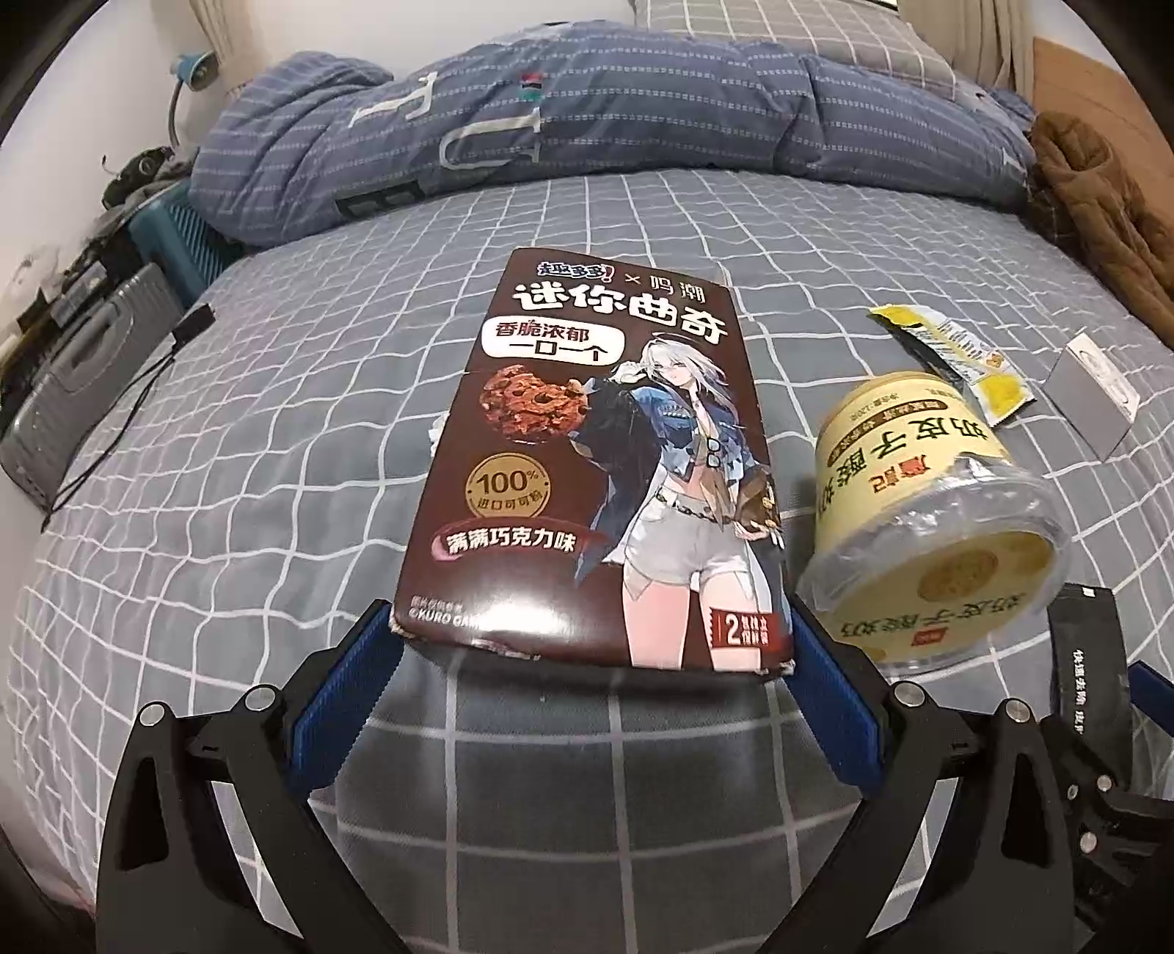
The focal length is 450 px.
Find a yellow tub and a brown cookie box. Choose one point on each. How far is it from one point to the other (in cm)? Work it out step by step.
Yellow tub: at (932, 514), depth ≈ 7.3 cm
Brown cookie box: at (587, 470), depth ≈ 10.7 cm
Gap across the image ≈ 7.3 cm
Depth gap = 10.7 - 7.3 = 3.4 cm
Straight-line distance = √(gap across the image² + depth gap²) = √(7.3² + 3.4²) = 8.1 cm
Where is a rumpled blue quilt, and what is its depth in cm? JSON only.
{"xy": [587, 124], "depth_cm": 46.0}
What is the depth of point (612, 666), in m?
0.085
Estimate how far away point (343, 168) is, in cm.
50.4
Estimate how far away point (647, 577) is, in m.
0.094
